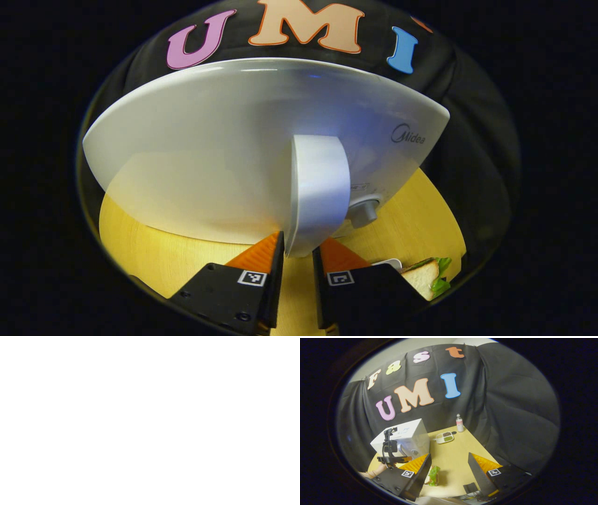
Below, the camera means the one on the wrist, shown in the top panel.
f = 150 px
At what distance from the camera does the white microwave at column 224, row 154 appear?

6.8 centimetres

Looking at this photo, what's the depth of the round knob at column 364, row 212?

10.2 centimetres

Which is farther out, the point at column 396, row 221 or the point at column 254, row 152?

the point at column 396, row 221

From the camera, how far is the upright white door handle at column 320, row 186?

5.6 centimetres

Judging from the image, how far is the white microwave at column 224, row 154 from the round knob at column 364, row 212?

10.4 centimetres

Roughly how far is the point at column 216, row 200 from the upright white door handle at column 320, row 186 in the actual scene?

8.2 centimetres

